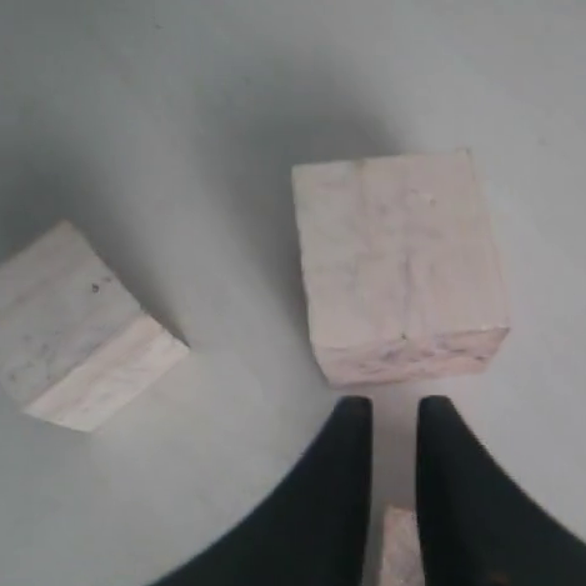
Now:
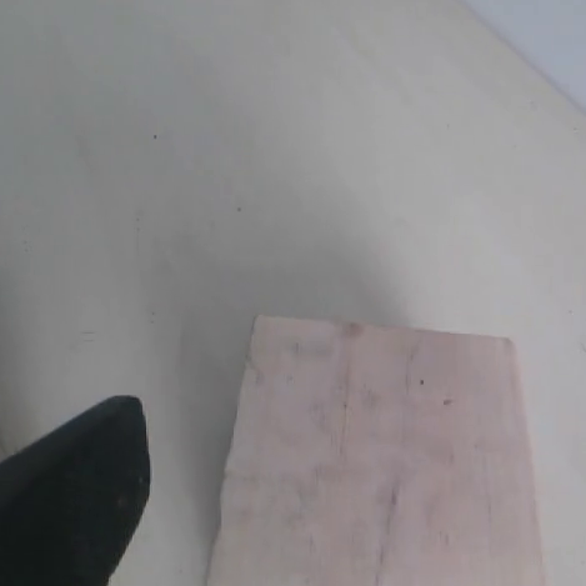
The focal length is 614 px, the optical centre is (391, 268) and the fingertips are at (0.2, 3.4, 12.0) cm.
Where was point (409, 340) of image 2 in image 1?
[400, 165]
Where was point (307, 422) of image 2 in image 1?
[344, 230]
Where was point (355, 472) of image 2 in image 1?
[381, 255]
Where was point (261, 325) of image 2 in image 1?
[297, 174]
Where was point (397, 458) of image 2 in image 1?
[405, 242]
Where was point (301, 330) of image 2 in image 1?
[325, 172]
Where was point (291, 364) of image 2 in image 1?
[324, 195]
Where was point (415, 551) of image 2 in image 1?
[427, 293]
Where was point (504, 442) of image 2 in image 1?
[472, 221]
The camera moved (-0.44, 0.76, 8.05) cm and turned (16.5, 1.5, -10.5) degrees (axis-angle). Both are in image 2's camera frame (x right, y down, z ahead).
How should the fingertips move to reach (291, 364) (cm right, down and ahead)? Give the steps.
Match in image 1: (324, 195)
Lens distortion: small, but there's too little parallax to triangulate reliably
Depth ≈ 16.7 cm
Right of the camera = (x - centre x) * depth / focal length = (291 - 391) * 16.7 / 614 = -2.7 cm
Down from the camera = (y - centre y) * depth / focal length = (364 - 268) * 16.7 / 614 = 2.6 cm
Offset = (right, down, depth) - fingertips = (-2.7, 2.6, 16.7) - (0.2, 3.4, 12.0) = (-2.9, -0.8, 4.7) cm
Between the fingers? no
